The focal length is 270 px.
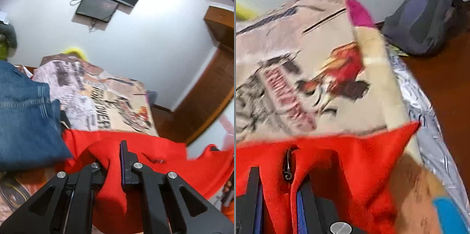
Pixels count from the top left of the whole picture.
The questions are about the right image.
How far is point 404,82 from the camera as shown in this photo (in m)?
0.663

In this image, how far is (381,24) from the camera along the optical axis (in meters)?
1.553

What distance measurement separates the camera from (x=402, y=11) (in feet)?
4.404

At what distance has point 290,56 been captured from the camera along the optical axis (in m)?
0.637

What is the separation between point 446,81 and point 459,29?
45.0cm

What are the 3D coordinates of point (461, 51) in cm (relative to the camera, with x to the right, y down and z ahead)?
(59.7, -33.0, 134.4)

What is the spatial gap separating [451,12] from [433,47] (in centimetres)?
23.0

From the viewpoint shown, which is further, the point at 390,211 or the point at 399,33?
the point at 399,33

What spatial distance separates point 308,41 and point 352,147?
1.487 ft

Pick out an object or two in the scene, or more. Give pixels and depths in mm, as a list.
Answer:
- grey backpack (424,21): 1276 mm

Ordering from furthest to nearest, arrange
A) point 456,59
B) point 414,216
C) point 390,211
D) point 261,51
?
1. point 456,59
2. point 261,51
3. point 414,216
4. point 390,211

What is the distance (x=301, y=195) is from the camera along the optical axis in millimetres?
97

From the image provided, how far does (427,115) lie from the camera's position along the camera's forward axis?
0.619 meters

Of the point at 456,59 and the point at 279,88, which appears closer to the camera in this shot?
the point at 279,88

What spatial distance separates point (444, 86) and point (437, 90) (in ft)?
0.136

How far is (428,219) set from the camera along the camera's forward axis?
284mm

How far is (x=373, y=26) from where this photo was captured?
717 mm

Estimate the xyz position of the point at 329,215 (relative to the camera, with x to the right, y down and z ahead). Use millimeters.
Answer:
(-7, 34, 90)
